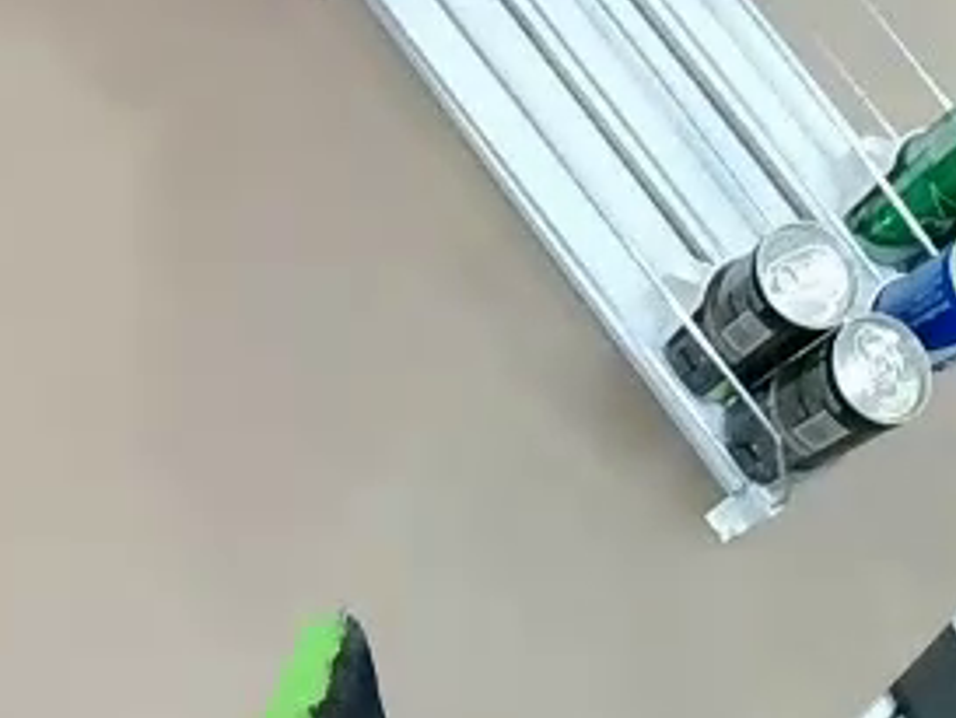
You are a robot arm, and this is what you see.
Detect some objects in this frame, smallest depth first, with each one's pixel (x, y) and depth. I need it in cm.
black soda can: [870, 376], 55.2 cm
black soda can: [800, 281], 55.5 cm

